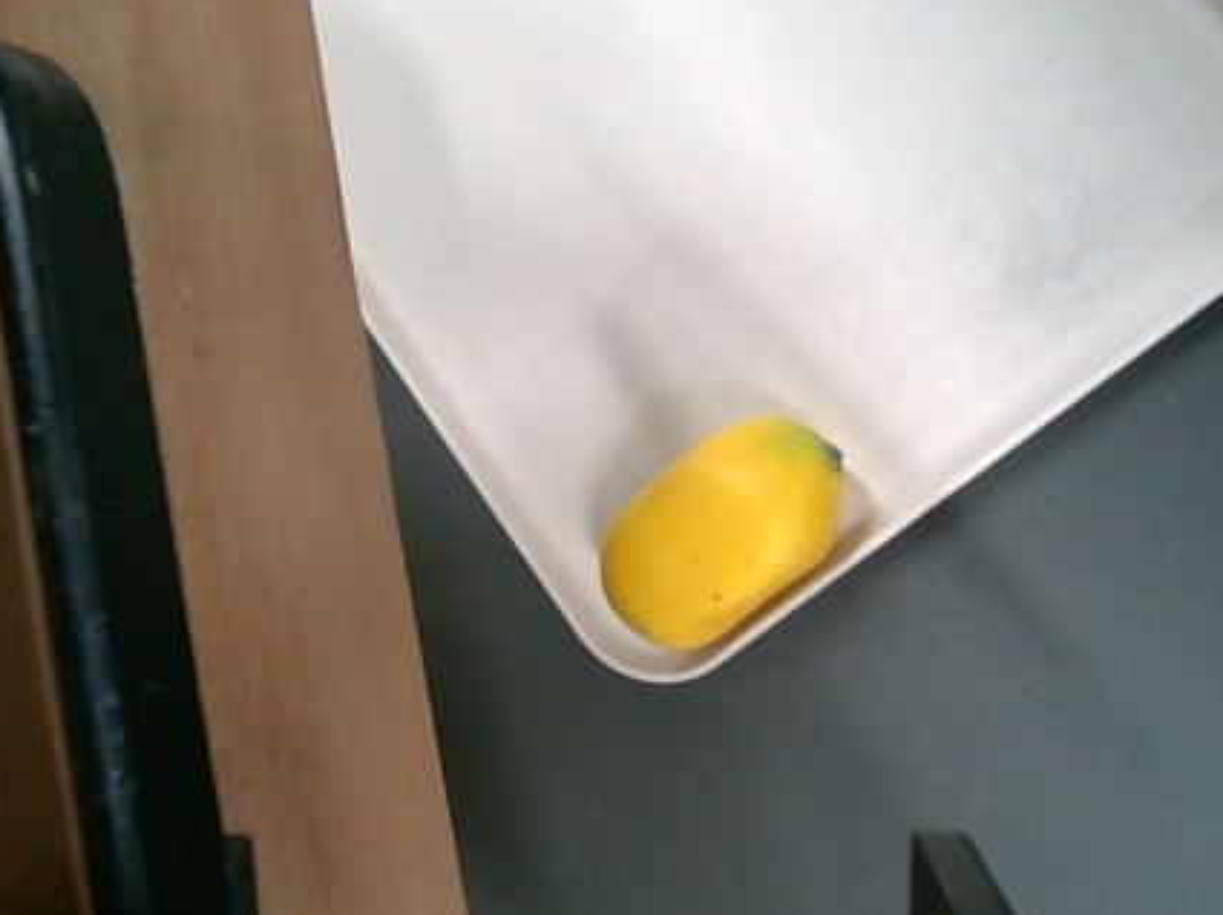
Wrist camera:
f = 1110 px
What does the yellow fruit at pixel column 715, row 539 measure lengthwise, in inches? 3.2 inches.
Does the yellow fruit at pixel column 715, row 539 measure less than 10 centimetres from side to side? Yes.
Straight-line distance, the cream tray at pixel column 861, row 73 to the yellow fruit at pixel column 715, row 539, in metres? 0.150 metres.
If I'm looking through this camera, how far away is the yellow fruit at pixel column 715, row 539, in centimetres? 31.3 centimetres.
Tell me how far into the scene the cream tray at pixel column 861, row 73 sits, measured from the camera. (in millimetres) 336 millimetres.
